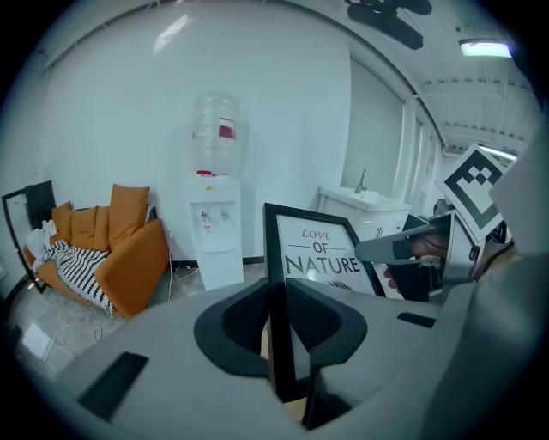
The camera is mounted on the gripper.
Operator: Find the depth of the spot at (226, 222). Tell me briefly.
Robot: About 720 mm from the camera.
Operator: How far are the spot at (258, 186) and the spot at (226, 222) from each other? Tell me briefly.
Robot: It comes to 419 mm.
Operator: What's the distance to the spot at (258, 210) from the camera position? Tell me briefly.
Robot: Somewhere near 1077 mm.
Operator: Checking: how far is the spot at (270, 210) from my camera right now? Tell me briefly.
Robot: It's roughly 154 mm from the lens.
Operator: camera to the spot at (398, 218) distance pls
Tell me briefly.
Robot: About 1029 mm.
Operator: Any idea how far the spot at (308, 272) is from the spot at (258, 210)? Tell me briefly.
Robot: Close to 979 mm.
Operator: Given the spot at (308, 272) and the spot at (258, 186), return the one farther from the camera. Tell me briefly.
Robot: The spot at (258, 186), I'd say.
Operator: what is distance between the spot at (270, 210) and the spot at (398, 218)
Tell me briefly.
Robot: Looks like 1502 mm.
